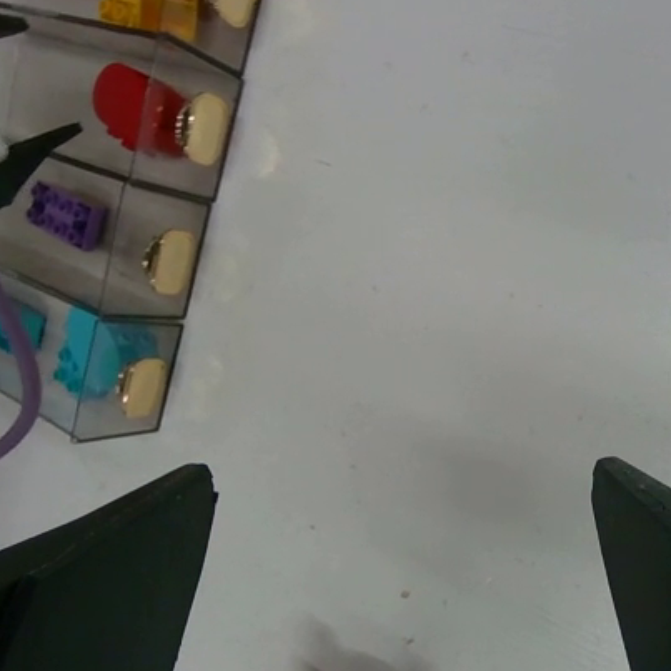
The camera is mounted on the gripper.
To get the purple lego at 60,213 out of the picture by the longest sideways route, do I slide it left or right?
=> Right.
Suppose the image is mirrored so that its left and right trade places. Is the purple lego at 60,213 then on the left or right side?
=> Right.
